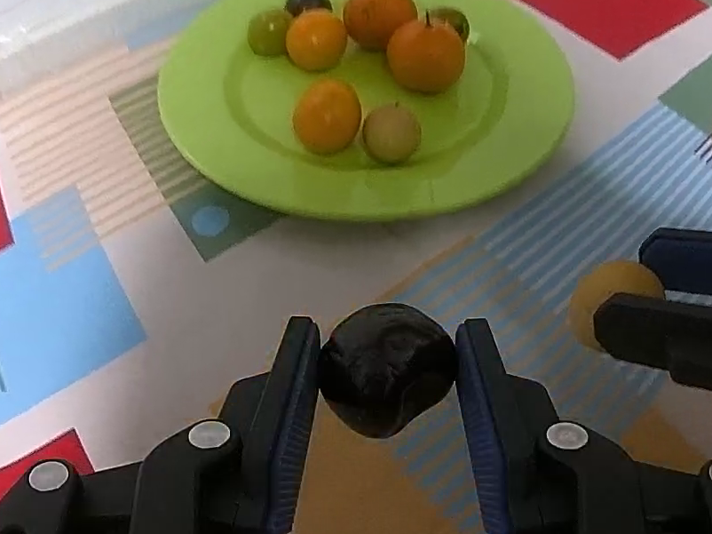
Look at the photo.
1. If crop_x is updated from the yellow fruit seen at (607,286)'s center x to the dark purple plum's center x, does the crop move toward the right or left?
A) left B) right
A
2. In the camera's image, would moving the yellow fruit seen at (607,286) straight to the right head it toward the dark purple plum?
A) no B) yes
A
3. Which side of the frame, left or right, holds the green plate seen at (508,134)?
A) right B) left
A
